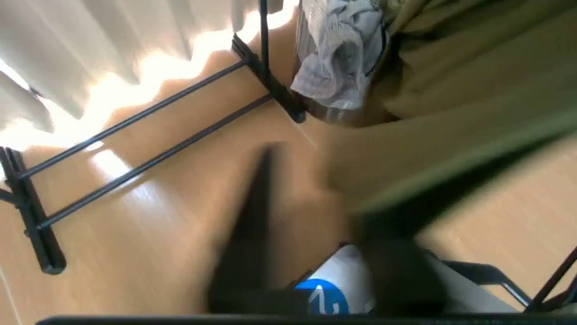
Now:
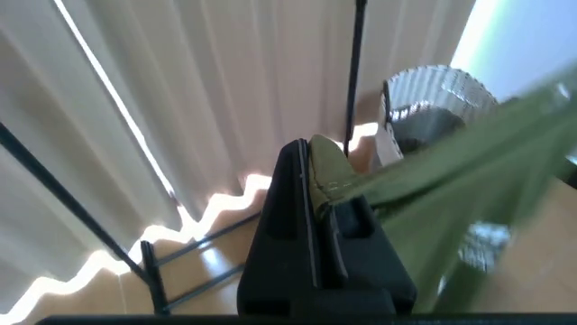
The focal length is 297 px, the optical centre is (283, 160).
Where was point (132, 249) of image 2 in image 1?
out of view
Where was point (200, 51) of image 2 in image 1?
out of view
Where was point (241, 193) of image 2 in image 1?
[137, 81]
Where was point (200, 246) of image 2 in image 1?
[87, 149]
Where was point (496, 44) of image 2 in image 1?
out of view
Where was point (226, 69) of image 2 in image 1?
out of view
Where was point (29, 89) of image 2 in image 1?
out of view
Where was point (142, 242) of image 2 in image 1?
[0, 148]
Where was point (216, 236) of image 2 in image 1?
[109, 134]
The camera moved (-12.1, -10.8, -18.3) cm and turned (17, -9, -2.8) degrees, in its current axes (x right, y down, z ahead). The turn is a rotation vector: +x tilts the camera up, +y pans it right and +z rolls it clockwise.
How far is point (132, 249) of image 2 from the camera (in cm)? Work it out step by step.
In image 1: out of view, so can't triangulate
Depth by eye ≈ 104.7 cm
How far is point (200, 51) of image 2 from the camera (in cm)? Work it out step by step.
In image 1: out of view, so can't triangulate
Depth by eye ≈ 74.4 cm
